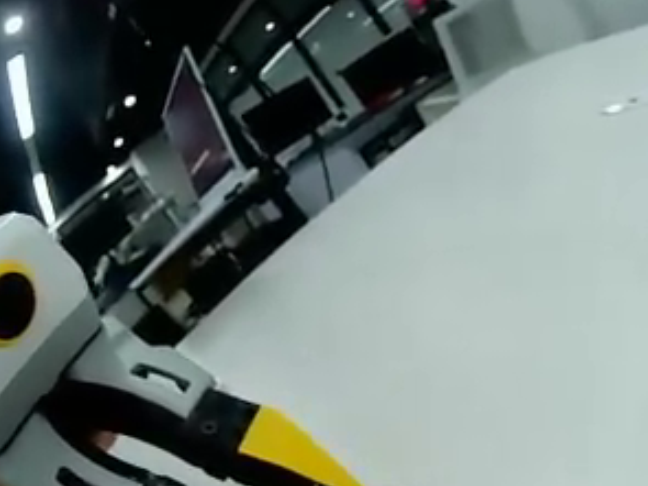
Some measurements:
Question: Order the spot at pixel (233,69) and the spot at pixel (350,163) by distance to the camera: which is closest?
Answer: the spot at pixel (350,163)

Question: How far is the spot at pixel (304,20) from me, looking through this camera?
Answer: Roughly 3.78 m.

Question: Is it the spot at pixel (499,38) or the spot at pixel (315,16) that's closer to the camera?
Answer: I'd say the spot at pixel (499,38).

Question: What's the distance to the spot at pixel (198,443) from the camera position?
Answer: It's roughly 0.15 m from the lens.

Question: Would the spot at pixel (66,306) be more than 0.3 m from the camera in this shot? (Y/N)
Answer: N

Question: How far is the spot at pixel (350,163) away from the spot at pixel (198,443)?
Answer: My estimate is 2.08 m.

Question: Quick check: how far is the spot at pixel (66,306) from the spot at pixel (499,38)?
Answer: It's about 1.93 m.

